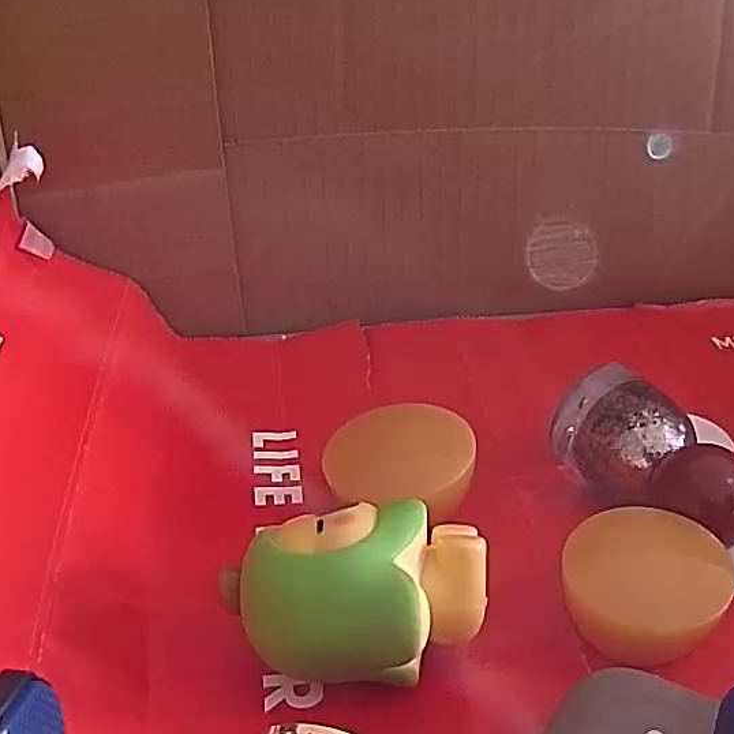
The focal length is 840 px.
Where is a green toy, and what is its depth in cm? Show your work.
Position in the image: (341, 596)
Edge pixels: (233, 593), (485, 593)
Size in pixels = 485 - 233 = 252 px
True size: about 4.7 cm
Depth = focal length * true size / size in pixels = 840 * 4.7 / 252 = 15.7 cm
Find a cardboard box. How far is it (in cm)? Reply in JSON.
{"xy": [296, 122], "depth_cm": 23.9}
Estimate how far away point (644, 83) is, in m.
0.24
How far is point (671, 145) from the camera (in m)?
0.26
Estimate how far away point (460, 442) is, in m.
0.20
